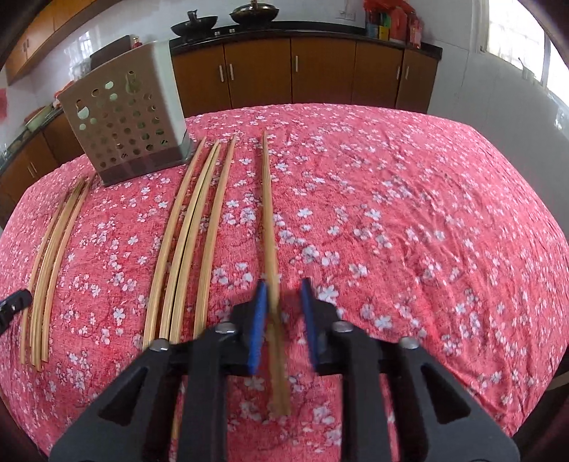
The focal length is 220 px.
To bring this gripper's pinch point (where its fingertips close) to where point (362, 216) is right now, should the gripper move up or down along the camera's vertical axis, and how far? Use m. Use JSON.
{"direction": "up", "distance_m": 0.047}

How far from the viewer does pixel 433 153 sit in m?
0.227

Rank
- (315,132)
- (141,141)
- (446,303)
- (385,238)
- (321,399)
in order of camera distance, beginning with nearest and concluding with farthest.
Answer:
(321,399), (446,303), (385,238), (141,141), (315,132)

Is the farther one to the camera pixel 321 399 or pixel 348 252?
pixel 348 252

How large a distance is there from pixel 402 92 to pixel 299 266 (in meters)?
1.640

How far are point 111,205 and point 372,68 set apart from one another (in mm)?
1490

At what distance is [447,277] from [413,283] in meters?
0.033

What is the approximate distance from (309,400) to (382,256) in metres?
0.100

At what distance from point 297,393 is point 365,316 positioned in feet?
0.185

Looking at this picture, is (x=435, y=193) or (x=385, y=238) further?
(x=435, y=193)

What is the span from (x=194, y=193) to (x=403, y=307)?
0.571 ft

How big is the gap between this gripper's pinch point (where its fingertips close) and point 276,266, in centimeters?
1.6

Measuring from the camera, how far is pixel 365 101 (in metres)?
1.211

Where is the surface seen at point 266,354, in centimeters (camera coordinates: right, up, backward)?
(-0.9, -6.4, -10.1)

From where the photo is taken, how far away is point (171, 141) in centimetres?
18.7

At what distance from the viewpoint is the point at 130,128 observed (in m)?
0.160

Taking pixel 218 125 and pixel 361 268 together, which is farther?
pixel 218 125

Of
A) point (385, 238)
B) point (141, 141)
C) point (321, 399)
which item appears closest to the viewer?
point (321, 399)

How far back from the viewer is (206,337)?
66 mm

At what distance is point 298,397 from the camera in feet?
0.282

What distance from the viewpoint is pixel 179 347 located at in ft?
0.205

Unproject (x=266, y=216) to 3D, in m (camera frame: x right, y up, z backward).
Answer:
(-0.012, 0.010, -0.155)

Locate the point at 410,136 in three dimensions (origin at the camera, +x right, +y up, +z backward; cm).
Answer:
(17.9, 13.3, -25.2)

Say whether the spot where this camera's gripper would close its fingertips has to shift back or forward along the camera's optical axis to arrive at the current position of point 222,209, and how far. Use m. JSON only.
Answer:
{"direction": "forward", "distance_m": 0.035}

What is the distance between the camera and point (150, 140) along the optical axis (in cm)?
17.9

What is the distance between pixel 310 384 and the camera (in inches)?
3.55

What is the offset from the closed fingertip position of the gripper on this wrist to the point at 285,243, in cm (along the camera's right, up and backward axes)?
(0.0, 2.8, -1.5)
